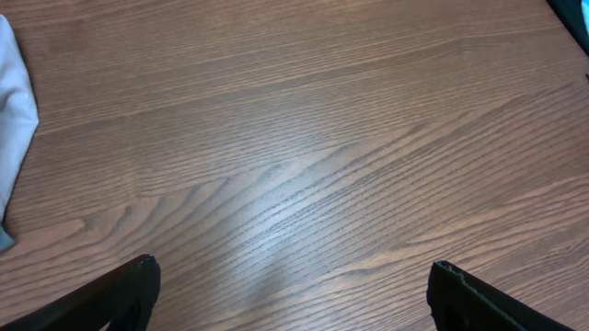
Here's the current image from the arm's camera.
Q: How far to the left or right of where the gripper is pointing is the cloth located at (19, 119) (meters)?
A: 0.25 m left
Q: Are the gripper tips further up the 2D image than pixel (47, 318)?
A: Yes
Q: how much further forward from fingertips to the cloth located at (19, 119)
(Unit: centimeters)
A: About 19 cm
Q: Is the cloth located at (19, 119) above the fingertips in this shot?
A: Yes
